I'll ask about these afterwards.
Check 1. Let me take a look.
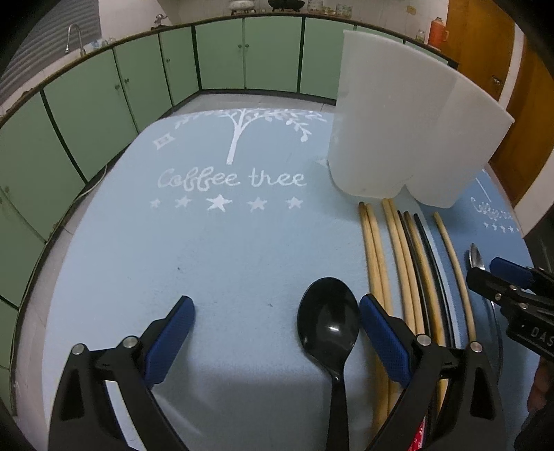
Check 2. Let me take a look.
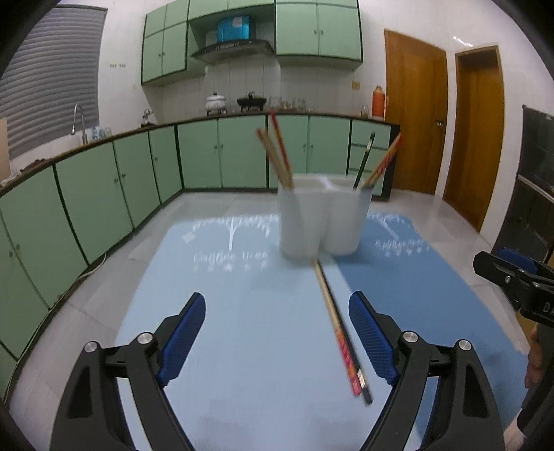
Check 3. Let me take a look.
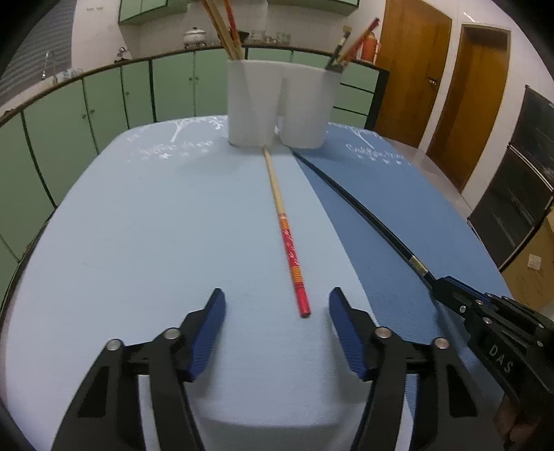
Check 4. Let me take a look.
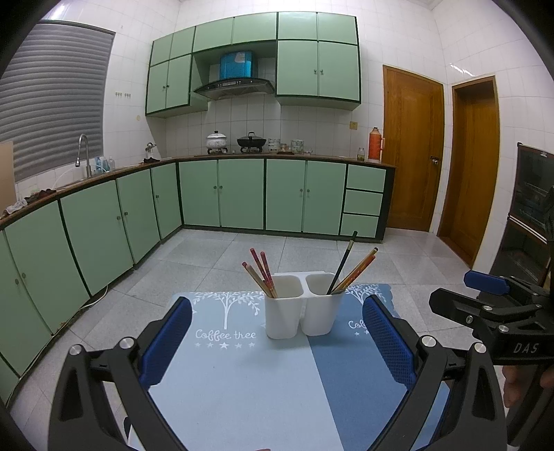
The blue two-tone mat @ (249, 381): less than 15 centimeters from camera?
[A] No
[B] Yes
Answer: A
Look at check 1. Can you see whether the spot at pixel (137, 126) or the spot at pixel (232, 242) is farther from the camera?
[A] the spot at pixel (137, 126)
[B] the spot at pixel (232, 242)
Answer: A
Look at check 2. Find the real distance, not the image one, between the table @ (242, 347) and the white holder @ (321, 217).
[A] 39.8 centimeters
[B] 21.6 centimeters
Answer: B
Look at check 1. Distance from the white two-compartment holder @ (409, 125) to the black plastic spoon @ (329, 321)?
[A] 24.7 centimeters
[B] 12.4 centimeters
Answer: B
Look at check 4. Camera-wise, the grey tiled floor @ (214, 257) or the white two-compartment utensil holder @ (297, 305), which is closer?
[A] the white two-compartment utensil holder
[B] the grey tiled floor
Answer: A
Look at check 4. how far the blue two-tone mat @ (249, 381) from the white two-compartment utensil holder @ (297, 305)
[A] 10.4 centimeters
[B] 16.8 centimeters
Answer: B
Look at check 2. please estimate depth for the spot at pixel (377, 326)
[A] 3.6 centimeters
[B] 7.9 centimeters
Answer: B
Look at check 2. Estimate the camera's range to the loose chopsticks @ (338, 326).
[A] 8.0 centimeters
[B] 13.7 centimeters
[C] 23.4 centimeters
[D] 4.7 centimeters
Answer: C
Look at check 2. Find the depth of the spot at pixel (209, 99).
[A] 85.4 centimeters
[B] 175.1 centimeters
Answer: B
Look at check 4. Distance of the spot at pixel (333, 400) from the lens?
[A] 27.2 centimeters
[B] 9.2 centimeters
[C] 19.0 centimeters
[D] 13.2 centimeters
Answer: A
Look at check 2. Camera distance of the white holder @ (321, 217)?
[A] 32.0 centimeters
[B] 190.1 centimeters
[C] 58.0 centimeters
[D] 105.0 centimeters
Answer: A
